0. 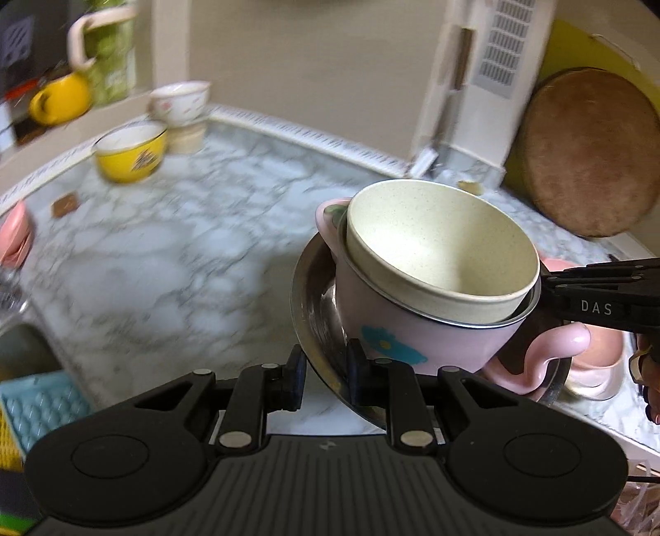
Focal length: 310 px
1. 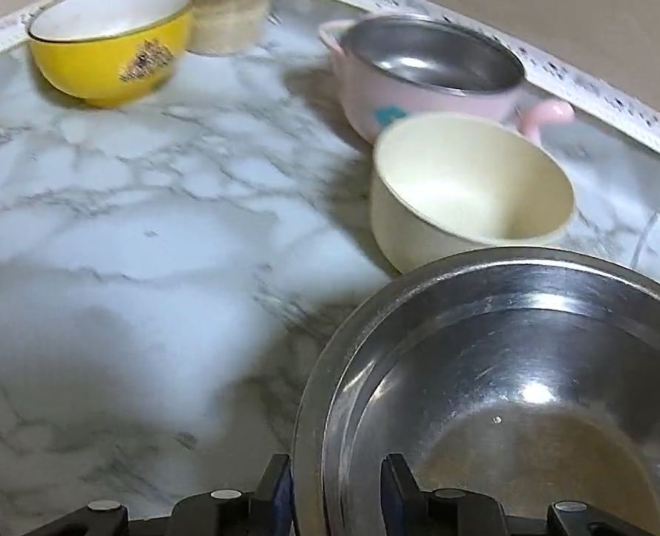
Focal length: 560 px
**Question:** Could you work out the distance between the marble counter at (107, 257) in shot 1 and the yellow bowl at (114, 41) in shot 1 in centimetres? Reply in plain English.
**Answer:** Straight-line distance, the marble counter at (107, 257) in shot 1 to the yellow bowl at (114, 41) in shot 1: 15.5 centimeters.

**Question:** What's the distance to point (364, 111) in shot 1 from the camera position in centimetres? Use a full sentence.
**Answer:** The range from the camera to point (364, 111) in shot 1 is 35.5 centimeters.

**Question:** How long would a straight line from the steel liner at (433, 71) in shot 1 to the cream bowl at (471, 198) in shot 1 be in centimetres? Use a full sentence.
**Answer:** The distance of the steel liner at (433, 71) in shot 1 from the cream bowl at (471, 198) in shot 1 is about 11.9 centimeters.

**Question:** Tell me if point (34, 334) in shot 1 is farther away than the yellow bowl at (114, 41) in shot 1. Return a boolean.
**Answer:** false

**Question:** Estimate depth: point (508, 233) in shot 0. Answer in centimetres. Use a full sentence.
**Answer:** The distance from the camera to point (508, 233) in shot 0 is 16.8 centimeters.

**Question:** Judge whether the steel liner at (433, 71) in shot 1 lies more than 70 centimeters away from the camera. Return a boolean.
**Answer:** false

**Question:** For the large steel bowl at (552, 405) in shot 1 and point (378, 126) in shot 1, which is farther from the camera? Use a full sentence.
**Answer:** Given the large steel bowl at (552, 405) in shot 1 and point (378, 126) in shot 1, the farther one from the lens is point (378, 126) in shot 1.

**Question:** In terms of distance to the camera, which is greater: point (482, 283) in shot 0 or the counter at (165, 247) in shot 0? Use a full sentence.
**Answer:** Of point (482, 283) in shot 0 and the counter at (165, 247) in shot 0, the more distant from the viewpoint is the counter at (165, 247) in shot 0.

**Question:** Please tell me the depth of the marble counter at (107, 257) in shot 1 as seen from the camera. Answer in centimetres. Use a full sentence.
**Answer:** The distance between the camera and the marble counter at (107, 257) in shot 1 comes out to 30.2 centimeters.

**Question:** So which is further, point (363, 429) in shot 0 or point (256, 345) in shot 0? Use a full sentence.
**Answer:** Of point (363, 429) in shot 0 and point (256, 345) in shot 0, the more distant from the viewpoint is point (256, 345) in shot 0.

